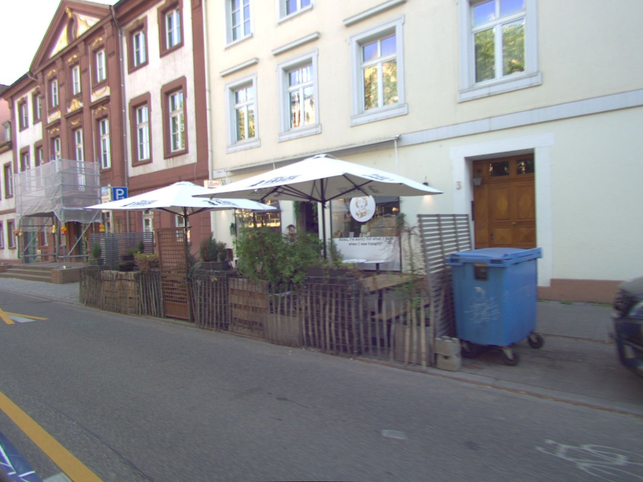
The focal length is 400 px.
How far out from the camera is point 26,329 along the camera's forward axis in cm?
768

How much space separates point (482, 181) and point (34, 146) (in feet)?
84.3

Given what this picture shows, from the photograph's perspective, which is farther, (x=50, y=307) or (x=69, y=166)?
(x=69, y=166)

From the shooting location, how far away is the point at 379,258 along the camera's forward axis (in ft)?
33.2

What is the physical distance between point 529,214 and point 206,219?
10126mm

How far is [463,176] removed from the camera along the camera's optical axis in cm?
879

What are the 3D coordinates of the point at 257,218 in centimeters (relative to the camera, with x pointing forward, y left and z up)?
(1482, 236, 81)

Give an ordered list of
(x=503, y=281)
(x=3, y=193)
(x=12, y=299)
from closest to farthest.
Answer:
(x=503, y=281) < (x=12, y=299) < (x=3, y=193)

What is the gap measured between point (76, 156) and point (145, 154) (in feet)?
19.2

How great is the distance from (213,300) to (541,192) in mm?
6586

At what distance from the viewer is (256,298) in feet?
21.5

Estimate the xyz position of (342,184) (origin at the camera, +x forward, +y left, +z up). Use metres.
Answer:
(8.66, -0.45, 1.18)

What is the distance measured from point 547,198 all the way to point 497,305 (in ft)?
14.2

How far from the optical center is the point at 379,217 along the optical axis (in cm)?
1045

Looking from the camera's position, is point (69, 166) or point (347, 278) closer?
point (347, 278)

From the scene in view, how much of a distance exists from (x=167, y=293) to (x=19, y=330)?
2.74m

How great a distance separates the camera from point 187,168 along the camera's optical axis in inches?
578

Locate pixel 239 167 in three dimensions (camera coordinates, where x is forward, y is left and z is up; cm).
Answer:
(1300, 267, 234)

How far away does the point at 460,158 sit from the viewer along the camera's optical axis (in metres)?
8.83

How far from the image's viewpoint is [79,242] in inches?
675

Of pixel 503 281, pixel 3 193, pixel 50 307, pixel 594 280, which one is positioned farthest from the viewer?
pixel 3 193

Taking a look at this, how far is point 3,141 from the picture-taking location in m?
29.1
